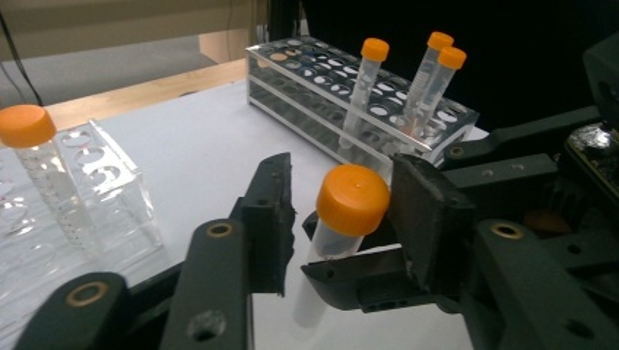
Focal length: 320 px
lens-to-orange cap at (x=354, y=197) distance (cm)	9.4
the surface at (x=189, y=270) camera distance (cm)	5.8
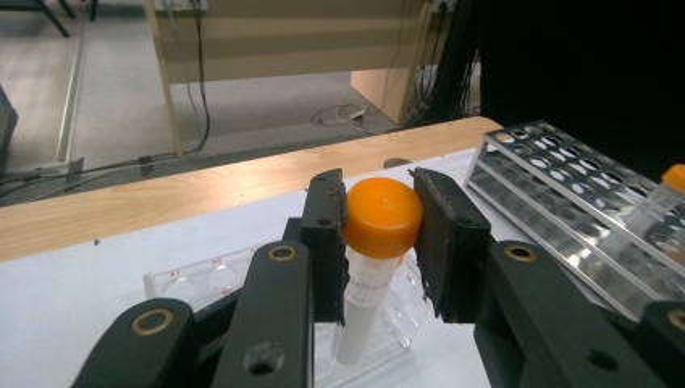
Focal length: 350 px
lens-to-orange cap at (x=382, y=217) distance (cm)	9.8
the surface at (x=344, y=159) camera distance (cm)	47.5
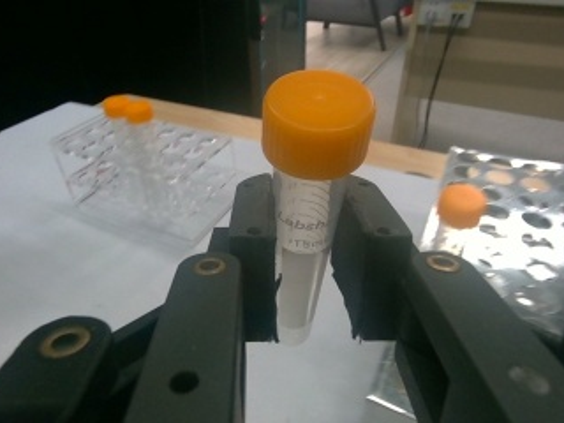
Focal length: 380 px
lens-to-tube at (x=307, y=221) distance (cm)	7.9
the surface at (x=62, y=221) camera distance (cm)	37.5
